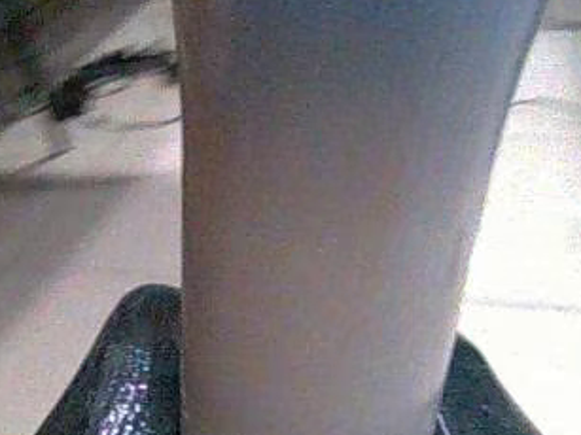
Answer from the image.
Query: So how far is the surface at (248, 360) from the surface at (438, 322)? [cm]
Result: 1.4 centimetres
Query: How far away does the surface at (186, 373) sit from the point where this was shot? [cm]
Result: 6.1 centimetres
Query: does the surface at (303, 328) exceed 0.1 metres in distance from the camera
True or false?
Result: false
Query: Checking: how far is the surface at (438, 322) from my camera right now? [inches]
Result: 2.2 inches
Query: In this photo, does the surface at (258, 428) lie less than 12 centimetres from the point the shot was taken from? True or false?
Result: true
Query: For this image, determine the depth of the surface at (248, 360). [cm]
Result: 5.5 centimetres
